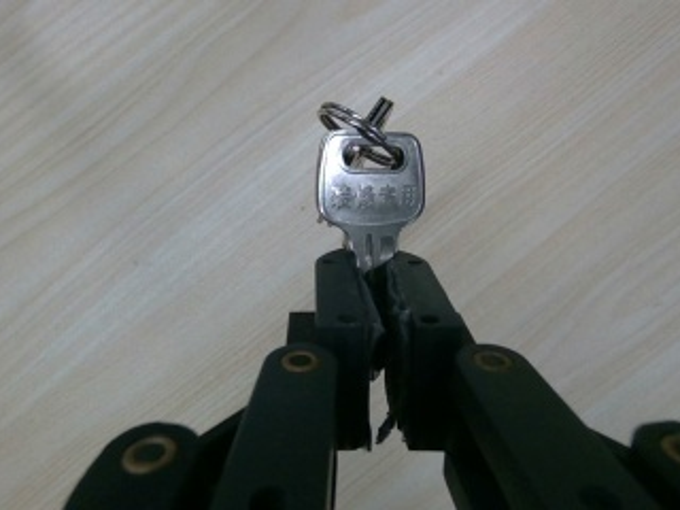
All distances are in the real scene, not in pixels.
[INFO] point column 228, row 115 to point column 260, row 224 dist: 52mm
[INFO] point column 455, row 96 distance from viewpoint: 208mm
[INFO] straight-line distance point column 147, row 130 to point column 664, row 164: 230mm
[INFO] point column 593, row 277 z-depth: 200mm
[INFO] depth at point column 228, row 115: 206mm
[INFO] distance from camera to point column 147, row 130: 205mm
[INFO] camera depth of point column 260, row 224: 201mm
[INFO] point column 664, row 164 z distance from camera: 205mm
